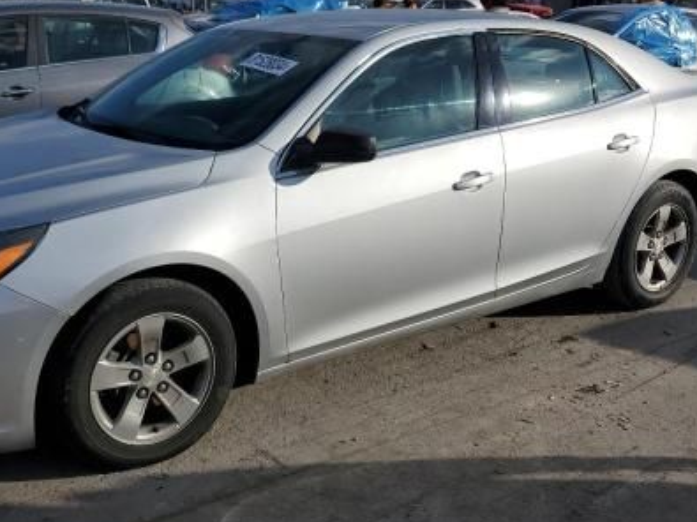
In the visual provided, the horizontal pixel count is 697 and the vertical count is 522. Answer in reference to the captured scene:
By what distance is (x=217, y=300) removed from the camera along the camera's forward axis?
3297mm

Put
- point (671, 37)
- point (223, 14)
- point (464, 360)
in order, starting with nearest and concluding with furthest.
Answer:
point (464, 360) < point (671, 37) < point (223, 14)

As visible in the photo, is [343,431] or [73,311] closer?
[73,311]

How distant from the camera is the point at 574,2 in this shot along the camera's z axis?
44439 millimetres

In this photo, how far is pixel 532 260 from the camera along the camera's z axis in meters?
4.23

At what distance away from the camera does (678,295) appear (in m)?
5.34

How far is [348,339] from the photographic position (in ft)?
11.9

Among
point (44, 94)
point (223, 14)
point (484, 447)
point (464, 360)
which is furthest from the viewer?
point (223, 14)

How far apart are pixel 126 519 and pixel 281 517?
502mm

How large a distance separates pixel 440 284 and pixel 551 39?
4.66ft

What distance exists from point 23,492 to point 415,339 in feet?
6.90

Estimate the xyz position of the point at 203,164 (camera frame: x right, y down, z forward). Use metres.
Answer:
(-0.52, -0.35, 3.26)

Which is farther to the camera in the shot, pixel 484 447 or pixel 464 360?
pixel 464 360

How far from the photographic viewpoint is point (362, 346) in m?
3.71

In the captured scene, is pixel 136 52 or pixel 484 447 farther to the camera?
pixel 136 52

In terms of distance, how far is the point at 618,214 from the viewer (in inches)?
180

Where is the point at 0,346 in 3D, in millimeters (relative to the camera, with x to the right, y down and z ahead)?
(-1091, 270, 2789)

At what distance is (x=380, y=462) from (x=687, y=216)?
100 inches

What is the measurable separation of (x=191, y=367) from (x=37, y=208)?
782mm

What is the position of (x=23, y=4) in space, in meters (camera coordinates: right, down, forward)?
(-2.45, -1.94, 6.65)

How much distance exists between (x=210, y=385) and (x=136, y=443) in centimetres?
33

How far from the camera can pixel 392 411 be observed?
3761 millimetres

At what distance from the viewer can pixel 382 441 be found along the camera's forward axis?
11.5ft
